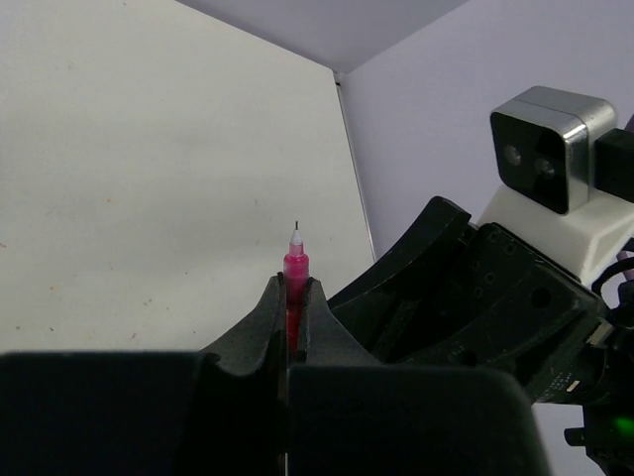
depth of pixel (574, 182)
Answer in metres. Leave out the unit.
0.146
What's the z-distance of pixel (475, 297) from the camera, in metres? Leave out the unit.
0.169
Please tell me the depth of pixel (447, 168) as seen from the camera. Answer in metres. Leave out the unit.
0.759
